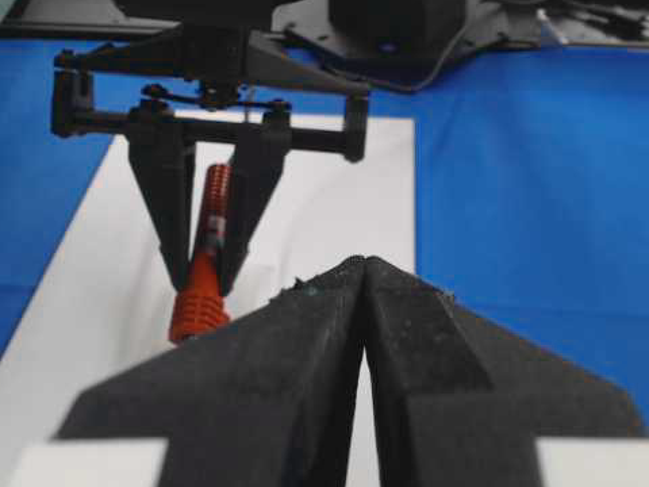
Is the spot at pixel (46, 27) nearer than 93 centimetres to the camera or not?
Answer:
Yes.
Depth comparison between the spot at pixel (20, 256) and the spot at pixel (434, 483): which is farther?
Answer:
The spot at pixel (20, 256).
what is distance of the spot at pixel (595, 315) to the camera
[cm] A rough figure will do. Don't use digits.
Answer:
Forty-four centimetres.
